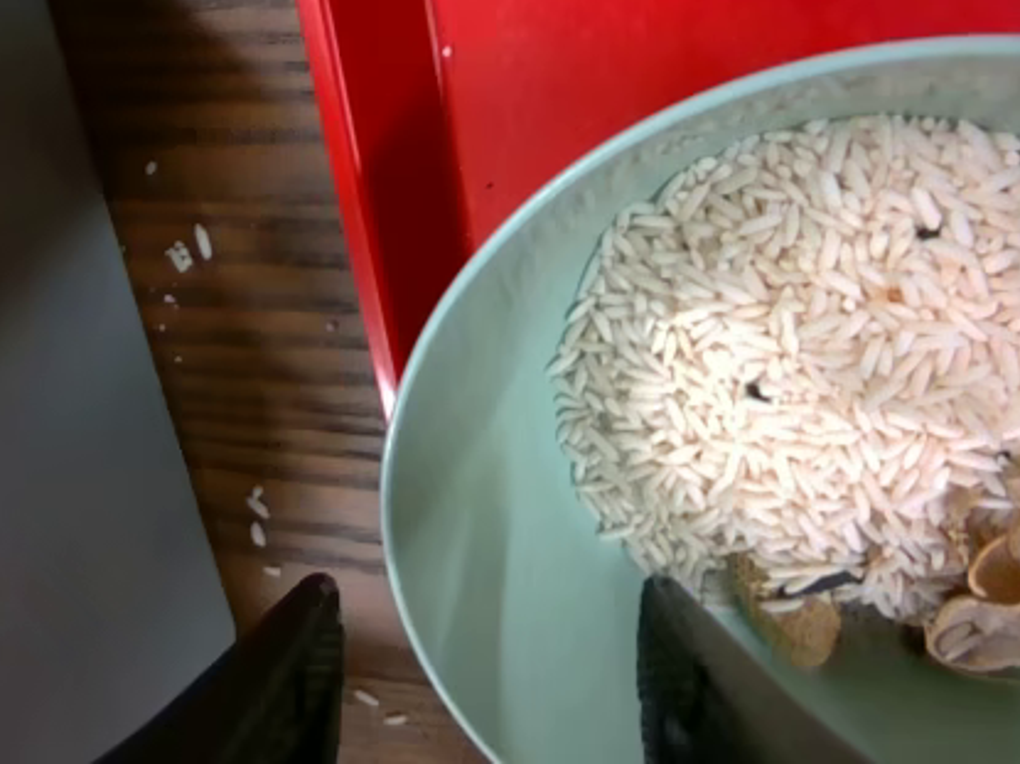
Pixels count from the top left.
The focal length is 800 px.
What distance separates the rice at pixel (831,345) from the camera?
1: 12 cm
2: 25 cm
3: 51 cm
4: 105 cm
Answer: 1
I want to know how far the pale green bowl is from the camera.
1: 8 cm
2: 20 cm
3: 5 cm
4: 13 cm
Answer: 4
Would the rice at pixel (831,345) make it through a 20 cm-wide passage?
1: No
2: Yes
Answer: 2
